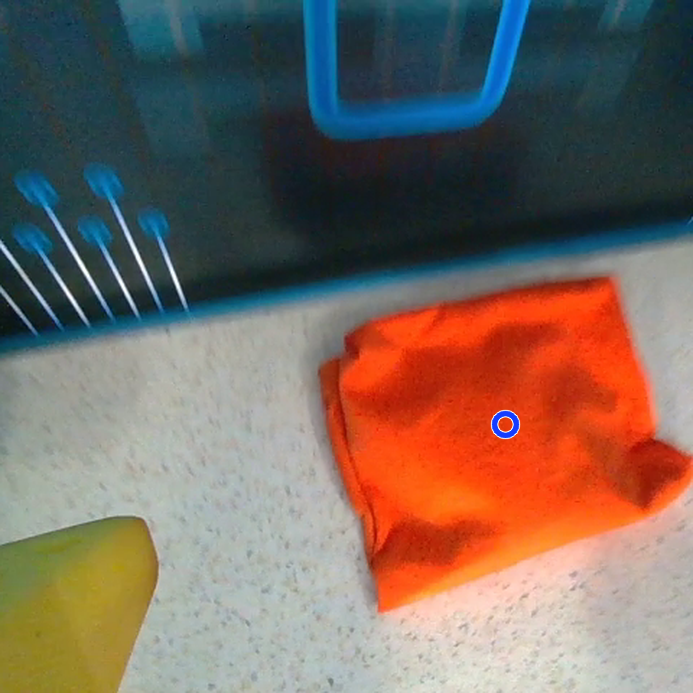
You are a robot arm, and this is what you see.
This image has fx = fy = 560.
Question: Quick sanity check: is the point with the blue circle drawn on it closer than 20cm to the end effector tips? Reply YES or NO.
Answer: NO

